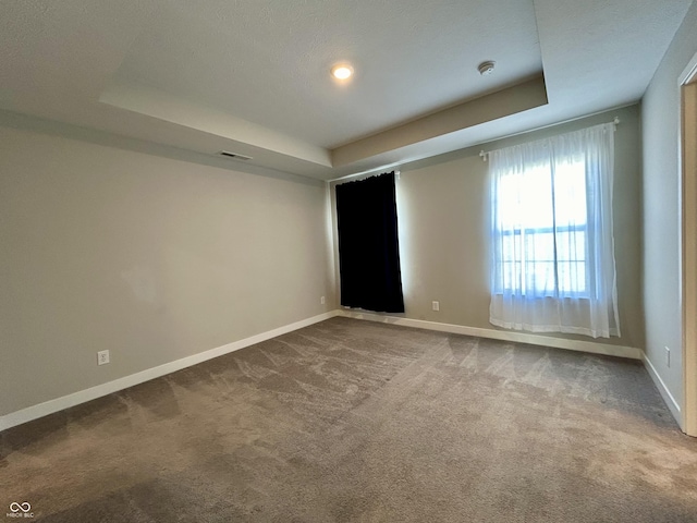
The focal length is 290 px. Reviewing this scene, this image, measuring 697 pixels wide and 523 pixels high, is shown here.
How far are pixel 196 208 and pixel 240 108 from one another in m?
1.22

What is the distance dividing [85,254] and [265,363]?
1.90 m

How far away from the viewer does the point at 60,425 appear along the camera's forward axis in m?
2.08

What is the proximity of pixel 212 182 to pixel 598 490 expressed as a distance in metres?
3.99

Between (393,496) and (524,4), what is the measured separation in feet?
8.95

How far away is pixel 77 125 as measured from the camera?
8.03 feet

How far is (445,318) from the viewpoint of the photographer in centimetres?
388

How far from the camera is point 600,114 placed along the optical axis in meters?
2.73

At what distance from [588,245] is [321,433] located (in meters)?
2.95

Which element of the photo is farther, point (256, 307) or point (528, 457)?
point (256, 307)

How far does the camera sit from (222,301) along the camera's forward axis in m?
3.46

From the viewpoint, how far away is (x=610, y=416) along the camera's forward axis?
1861mm

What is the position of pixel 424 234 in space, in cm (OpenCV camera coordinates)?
(105, -37, 399)

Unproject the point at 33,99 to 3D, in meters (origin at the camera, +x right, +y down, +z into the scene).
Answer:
(-2.21, -1.13, 2.01)

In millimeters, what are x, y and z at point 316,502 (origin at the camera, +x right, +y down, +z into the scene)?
(-149, 1116, 1324)

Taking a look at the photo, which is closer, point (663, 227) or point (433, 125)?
point (663, 227)

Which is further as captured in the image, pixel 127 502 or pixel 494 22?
pixel 494 22

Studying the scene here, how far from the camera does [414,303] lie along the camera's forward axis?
416cm

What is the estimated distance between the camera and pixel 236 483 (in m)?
1.47

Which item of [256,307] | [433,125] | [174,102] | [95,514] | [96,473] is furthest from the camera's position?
[256,307]

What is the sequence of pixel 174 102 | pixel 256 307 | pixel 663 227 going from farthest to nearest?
pixel 256 307, pixel 174 102, pixel 663 227

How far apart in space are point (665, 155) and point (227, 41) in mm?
2982

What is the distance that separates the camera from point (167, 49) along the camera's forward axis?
1.88m
